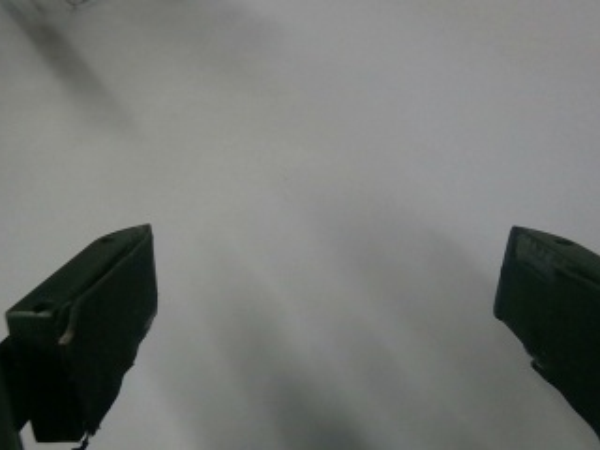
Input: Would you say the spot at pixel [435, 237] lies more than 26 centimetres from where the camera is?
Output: No
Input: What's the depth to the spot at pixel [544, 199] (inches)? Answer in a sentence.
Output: From where the picture was taken, the spot at pixel [544, 199] is about 6.5 inches away.
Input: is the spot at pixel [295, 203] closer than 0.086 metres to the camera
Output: No
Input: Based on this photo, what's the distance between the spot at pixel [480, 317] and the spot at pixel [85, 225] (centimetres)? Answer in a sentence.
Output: The straight-line distance between the spot at pixel [480, 317] and the spot at pixel [85, 225] is 16.6 centimetres.
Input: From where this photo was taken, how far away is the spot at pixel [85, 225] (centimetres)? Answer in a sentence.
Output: Measured from the camera, the spot at pixel [85, 225] is 18.0 centimetres away.
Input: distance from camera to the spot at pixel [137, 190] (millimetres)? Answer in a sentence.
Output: From the lens, the spot at pixel [137, 190] is about 189 millimetres away.
